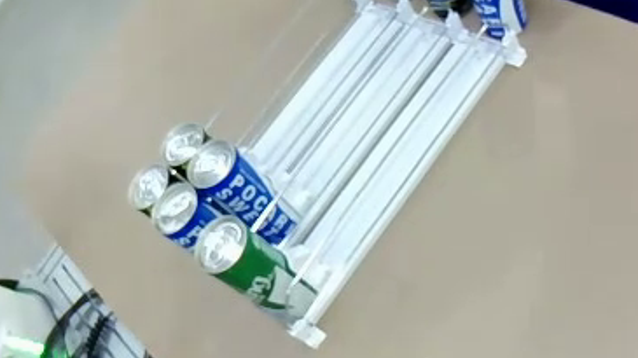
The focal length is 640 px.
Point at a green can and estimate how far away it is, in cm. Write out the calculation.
Position in the image: (231, 252)
Opposite edges: (240, 292), (271, 246)
Size in pixels = √((271 − 240)² + (292 − 246)²) = 55 px
Real size ≈ 4.8 cm
Depth = focal length × real size / size in pixels = 640 × 4.8 / 55 = 55.9 cm
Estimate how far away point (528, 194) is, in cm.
58.6
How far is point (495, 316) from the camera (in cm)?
55.0
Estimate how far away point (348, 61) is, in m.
0.74
